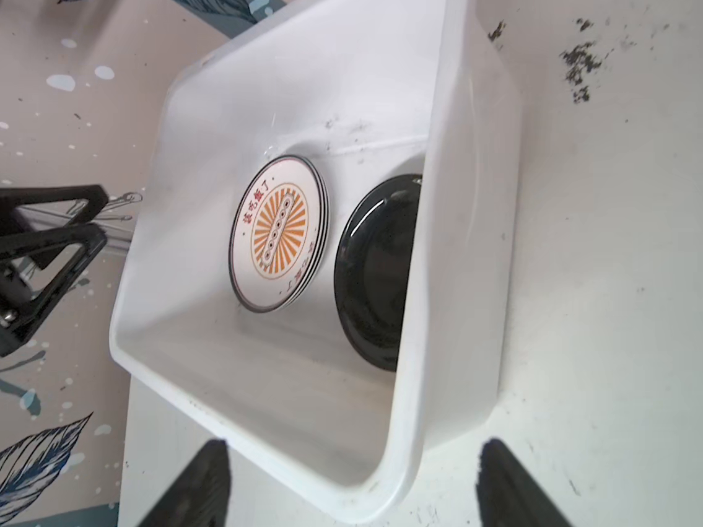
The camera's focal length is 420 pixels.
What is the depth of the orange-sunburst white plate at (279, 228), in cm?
47.4
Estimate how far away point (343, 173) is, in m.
0.475
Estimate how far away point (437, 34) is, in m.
0.314
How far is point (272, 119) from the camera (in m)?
0.518
